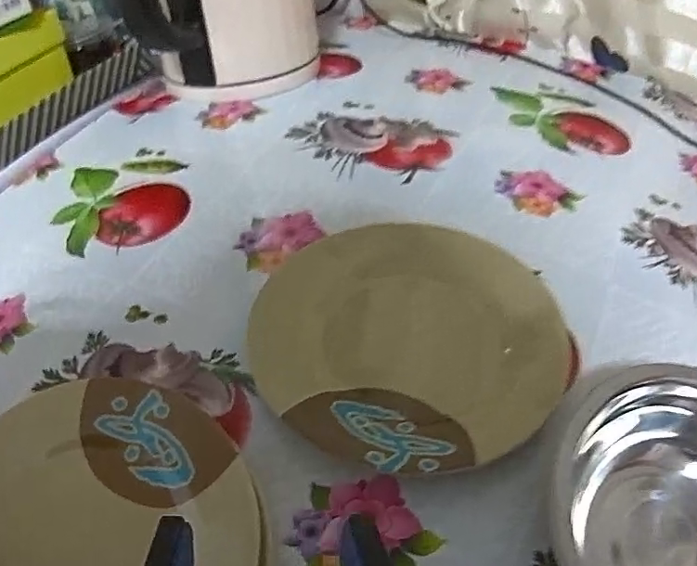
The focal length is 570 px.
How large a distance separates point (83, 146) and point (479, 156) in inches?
12.16

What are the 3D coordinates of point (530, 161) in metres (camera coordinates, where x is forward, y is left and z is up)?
(0.388, -0.130, 0.089)

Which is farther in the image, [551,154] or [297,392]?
[551,154]

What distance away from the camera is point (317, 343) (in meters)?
0.261

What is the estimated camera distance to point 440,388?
0.810ft

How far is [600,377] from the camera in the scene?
0.258 m

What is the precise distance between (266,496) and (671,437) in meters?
0.177

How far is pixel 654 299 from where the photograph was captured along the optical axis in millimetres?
295

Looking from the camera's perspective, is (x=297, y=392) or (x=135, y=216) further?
(x=135, y=216)

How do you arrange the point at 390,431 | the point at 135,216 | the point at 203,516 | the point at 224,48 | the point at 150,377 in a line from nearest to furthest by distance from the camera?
the point at 203,516 → the point at 390,431 → the point at 150,377 → the point at 135,216 → the point at 224,48

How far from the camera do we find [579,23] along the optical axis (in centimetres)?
49.4

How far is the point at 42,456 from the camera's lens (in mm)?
213

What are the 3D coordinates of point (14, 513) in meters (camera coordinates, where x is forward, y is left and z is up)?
(0.195, 0.140, -0.094)

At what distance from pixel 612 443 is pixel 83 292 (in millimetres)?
285

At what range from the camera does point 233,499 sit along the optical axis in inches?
7.75

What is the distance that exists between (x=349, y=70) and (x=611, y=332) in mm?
337

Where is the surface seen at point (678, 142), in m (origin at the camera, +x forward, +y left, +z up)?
(0.429, -0.289, 0.132)

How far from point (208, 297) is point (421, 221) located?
13.2 centimetres

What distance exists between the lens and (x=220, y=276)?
1.019 ft

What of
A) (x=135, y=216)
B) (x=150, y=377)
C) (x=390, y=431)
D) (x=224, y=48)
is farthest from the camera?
(x=224, y=48)

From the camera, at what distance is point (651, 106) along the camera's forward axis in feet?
1.543

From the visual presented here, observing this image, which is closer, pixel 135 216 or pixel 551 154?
pixel 135 216

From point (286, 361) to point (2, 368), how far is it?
6.40 inches
